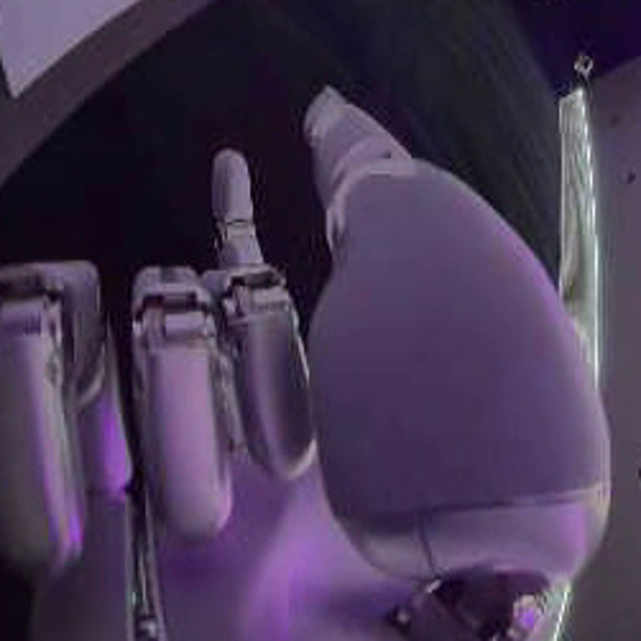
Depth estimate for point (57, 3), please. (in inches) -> It's about 4.4in away.
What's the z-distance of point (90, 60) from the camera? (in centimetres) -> It's about 21.5cm away.
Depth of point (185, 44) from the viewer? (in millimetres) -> 286mm, roughly.
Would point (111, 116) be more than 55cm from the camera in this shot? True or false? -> False
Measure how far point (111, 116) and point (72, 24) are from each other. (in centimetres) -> ~12.0cm
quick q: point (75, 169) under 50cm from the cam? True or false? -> True
